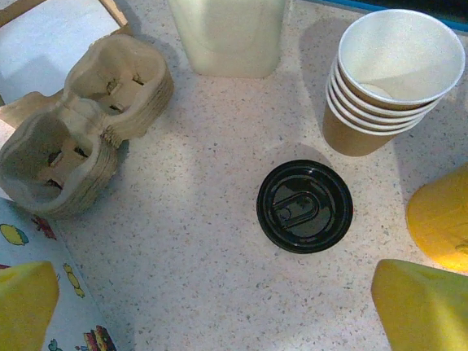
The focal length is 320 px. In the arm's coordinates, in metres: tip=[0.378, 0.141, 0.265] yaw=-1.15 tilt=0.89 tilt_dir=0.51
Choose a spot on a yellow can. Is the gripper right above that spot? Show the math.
Yellow can: at (438, 208)
Where the gripper would land: (242, 294)
Error right in the picture ≈ 0.173 m
Error up in the picture ≈ 0.064 m
Picture right, in the arm's axes = (cos(yaw), sin(yaw)) = (cos(-1.15), sin(-1.15)) = (0.408, -0.913)
Picture up, in the arm's axes = (-sin(yaw), cos(yaw)) = (0.913, 0.408)
Move = error right · picture right + error up · picture up = 0.173 · (0.408, -0.913) + 0.064 · (0.913, 0.408) = (0.129, -0.132) m
Goal = tip + move = (0.378, 0.141) + (0.129, -0.132) = (0.507, 0.009) m
Distance to move = √(0.129² + (-0.132)²) = 0.185 m
Lined up (within 0.02 m)? 0.185 ≥ 0.02, so no
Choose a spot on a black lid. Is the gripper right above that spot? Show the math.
Black lid: at (303, 202)
Where the gripper would land: (242, 294)
Error right in the picture ≈ 0.067 m
Error up in the picture ≈ 0.084 m
Picture right, in the arm's axes = (cos(yaw), sin(yaw)) = (cos(-1.15), sin(-1.15)) = (0.408, -0.913)
Picture up, in the arm's axes = (-sin(yaw), cos(yaw)) = (0.913, 0.408)
Move = error right · picture right + error up · picture up = 0.067 · (0.408, -0.913) + 0.084 · (0.913, 0.408) = (0.104, -0.027) m
Goal = tip + move = (0.378, 0.141) + (0.104, -0.027) = (0.482, 0.114) m
Distance to move = √(0.104² + (-0.027)²) = 0.107 m
Lined up (within 0.02 m)? 0.107 ≥ 0.02, so no
